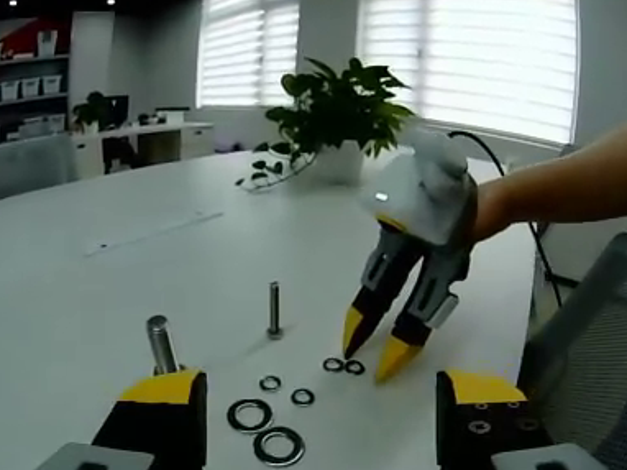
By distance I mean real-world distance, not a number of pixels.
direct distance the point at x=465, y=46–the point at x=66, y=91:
4.82 meters.
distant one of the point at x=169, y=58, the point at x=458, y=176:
The point at x=169, y=58.
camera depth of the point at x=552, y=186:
0.24 meters.
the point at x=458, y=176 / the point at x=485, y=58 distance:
2.38 meters.
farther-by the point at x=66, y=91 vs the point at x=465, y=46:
1.57 meters.
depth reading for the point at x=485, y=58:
1.97 meters.
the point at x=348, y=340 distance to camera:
0.30 meters.
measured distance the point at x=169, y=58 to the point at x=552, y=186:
5.20 meters.
